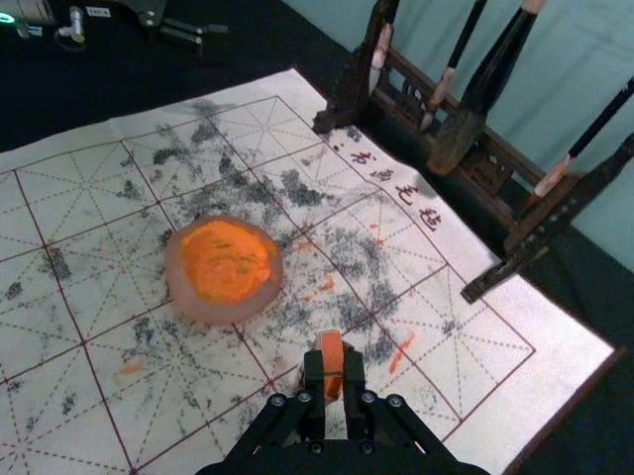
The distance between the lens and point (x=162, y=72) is 48.7 centimeters.
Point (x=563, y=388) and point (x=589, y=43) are 30.1 centimeters apart.
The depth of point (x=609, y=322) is 34.6 centimeters.
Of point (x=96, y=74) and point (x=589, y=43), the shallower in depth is point (x=589, y=43).
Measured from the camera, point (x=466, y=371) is 30.3 centimeters away.
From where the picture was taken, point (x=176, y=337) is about 29.3 centimeters away.
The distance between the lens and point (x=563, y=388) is 30.3 centimeters.
